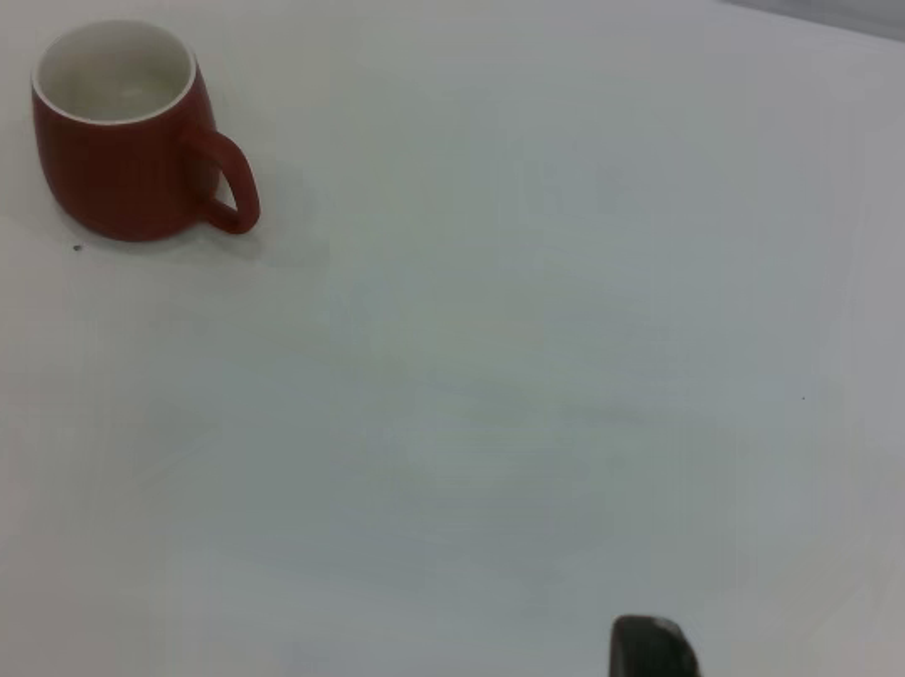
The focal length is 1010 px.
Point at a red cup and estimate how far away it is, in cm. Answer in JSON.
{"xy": [121, 141], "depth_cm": 51.4}
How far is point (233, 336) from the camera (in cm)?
55.7
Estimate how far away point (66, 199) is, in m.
0.563
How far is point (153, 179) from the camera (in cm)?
54.1
